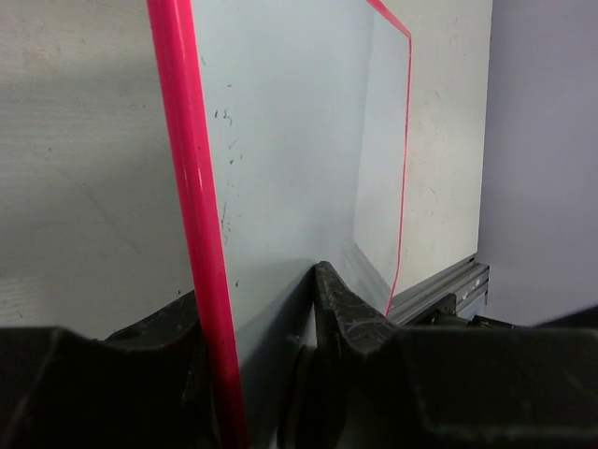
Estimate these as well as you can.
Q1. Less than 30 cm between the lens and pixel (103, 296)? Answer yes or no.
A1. yes

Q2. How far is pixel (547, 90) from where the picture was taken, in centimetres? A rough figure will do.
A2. approximately 68 cm

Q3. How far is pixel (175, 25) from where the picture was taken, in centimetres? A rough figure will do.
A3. approximately 7 cm

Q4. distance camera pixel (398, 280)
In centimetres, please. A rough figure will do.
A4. approximately 52 cm

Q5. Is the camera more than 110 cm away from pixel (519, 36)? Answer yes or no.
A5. no

